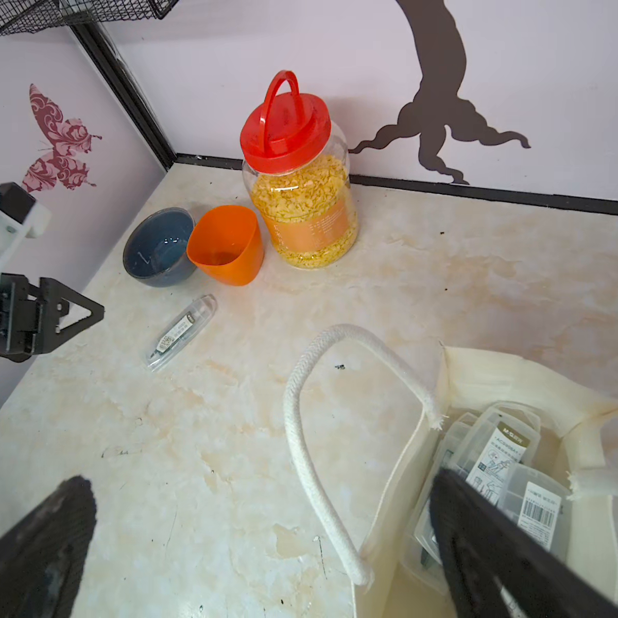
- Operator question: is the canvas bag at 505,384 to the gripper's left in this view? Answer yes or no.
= No.
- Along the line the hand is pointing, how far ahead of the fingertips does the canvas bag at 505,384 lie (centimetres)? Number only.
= 16.6
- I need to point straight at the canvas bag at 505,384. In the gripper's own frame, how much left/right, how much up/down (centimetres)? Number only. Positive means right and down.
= [20.1, 10.1]
